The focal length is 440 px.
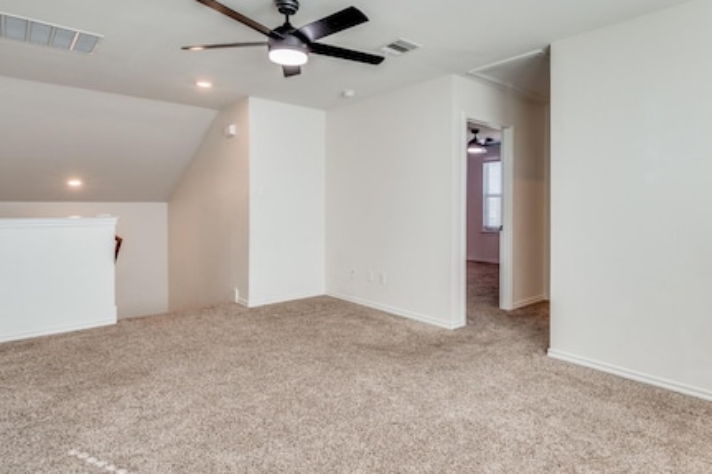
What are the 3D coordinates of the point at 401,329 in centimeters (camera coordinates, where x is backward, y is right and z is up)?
(-416, 45, -85)

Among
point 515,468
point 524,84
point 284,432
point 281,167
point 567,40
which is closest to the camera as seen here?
point 515,468

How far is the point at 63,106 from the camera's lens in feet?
17.4

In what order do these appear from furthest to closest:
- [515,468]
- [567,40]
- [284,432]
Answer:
[567,40], [284,432], [515,468]

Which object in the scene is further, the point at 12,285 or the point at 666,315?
the point at 12,285

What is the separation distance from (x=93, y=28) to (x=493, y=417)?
12.1ft

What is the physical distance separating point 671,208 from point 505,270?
92.5 inches

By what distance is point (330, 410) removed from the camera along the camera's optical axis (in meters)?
2.65

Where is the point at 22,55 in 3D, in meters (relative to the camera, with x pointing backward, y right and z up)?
(-4.05, -2.73, 1.54)

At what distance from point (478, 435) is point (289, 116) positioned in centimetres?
421

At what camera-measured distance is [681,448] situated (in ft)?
6.56

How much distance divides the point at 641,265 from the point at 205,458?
2731mm

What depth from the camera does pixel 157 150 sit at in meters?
6.41

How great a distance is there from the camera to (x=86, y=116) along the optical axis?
551 centimetres

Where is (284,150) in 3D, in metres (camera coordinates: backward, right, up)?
(-5.38, -0.80, 1.04)

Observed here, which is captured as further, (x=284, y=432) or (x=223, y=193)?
(x=223, y=193)

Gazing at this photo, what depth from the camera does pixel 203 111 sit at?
580 centimetres

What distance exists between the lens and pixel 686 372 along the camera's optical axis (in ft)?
8.30

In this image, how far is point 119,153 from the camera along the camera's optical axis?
6.33 meters

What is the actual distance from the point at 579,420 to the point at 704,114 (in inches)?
76.4

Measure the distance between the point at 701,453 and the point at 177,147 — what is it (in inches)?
253

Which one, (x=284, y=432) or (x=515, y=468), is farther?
(x=284, y=432)

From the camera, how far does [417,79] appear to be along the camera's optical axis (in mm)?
4197
